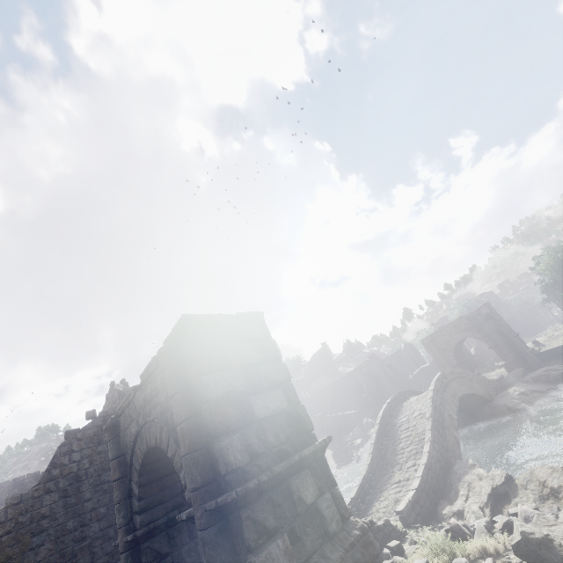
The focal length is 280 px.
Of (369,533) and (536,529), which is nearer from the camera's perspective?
(536,529)

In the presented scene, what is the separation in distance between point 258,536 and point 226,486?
3.12ft

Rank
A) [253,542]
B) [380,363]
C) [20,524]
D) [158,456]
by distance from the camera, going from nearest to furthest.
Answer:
[253,542]
[158,456]
[20,524]
[380,363]

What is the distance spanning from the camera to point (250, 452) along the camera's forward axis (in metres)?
5.75

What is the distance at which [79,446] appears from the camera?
12.9 m

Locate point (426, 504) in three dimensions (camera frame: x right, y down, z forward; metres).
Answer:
(5.33, 8.21, 10.37)

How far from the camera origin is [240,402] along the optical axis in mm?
6320

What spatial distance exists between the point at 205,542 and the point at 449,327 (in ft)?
104

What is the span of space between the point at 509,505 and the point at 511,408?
40.3ft

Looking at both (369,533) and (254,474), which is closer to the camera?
(254,474)

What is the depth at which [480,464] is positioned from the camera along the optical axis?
15266 millimetres

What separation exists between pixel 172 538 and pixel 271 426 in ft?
19.1

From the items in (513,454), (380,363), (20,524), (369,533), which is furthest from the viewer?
(380,363)

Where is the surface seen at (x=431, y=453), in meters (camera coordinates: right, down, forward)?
(6.56, 7.52, 12.31)

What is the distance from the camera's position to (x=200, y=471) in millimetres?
5598

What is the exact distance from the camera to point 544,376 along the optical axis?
20.5 metres

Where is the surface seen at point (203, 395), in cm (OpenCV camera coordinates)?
(-162, 237, 586)

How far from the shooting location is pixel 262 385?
6.91 m

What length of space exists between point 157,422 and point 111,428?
157 inches

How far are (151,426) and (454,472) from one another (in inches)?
463

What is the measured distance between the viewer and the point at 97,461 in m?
12.9

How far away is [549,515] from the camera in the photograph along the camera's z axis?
20.7ft

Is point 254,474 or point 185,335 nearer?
point 254,474
